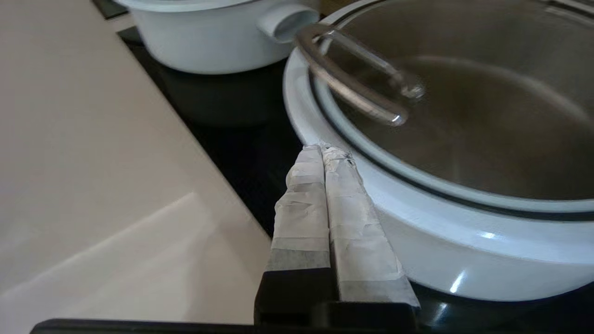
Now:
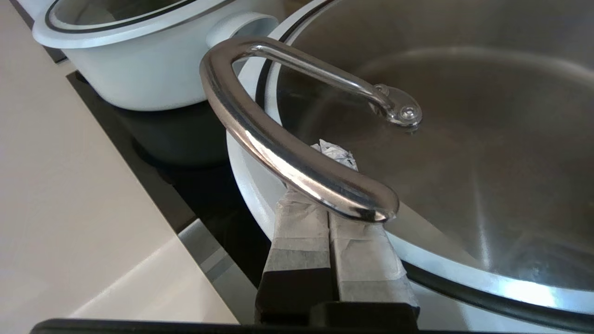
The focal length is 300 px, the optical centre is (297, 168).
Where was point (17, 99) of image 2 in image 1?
[72, 46]
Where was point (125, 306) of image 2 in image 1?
[175, 216]
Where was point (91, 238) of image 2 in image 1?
[145, 165]
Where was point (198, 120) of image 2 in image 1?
[237, 87]
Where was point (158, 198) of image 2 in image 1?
[202, 143]
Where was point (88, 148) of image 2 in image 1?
[139, 96]
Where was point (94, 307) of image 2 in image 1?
[150, 214]
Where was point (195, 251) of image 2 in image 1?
[231, 184]
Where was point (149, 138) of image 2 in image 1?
[194, 96]
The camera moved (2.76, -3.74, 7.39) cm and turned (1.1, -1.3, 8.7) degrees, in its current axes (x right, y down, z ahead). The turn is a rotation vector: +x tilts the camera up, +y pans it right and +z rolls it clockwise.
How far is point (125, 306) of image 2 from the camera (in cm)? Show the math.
In image 1: (175, 216)
Lens distortion: small
Corrected for the turn = (175, 216) rotated by (-1.1, 1.3, -8.7) degrees = (191, 239)
Disparity in y = 239 − 306 = -67 px
Pixels from centre = 239 − 168 = 71 px
Depth = (focal length × move down − pixels from centre × move ahead) / disparity = (300 × (-3.74) − 71 × 7.39) / (-67) = (-1122 − 524.69) / (-67) = -1646.69 / (-67) = 24.6 cm
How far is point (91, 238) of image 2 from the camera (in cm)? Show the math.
In image 1: (145, 165)
Lens distortion: small
Corrected for the turn = (145, 165) rotated by (-1.1, 1.3, -8.7) degrees = (155, 193)
Disparity in x = 155 − 91 = 64 px
Pixels from centre = 155 − 297 = -142 px
Depth = (focal length × move right − pixels from centre × move ahead) / disparity = (300 × 2.76 − (-142) × 7.39) / 64 = (828 − (-1049.38)) / 64 = 1877.38 / 64 = 29.3 cm
